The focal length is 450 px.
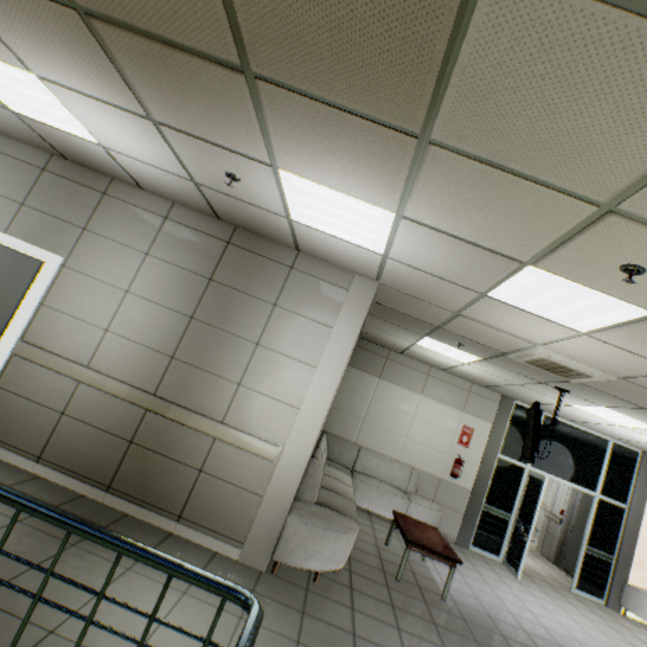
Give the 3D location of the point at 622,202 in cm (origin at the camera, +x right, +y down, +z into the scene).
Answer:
(148, -60, 206)

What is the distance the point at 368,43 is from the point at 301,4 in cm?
30

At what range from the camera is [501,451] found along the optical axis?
969cm

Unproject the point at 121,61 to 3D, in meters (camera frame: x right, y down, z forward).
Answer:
(-1.24, -1.62, 2.78)

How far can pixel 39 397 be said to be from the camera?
5149 millimetres

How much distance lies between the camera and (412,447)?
9.75 meters

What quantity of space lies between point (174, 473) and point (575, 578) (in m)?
8.88

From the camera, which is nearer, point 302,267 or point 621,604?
point 302,267

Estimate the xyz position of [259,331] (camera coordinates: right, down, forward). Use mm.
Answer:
(-709, 81, 5167)

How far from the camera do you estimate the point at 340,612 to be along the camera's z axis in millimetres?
4483

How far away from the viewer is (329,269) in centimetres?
525

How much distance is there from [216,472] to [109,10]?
4144mm

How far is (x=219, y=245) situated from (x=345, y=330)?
71.4 inches

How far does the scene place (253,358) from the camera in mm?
5123

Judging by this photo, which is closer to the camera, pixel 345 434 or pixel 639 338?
pixel 639 338

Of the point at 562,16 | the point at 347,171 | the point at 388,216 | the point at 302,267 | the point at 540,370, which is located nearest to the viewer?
the point at 562,16

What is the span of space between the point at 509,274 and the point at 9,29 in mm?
3900

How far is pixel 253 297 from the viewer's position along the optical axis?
5.23 metres

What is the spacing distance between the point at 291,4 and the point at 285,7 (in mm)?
36

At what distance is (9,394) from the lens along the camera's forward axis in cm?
517

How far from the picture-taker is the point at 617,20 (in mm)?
1272

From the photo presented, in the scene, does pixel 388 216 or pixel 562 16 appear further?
pixel 388 216

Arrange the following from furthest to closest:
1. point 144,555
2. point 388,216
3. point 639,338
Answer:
point 639,338
point 388,216
point 144,555
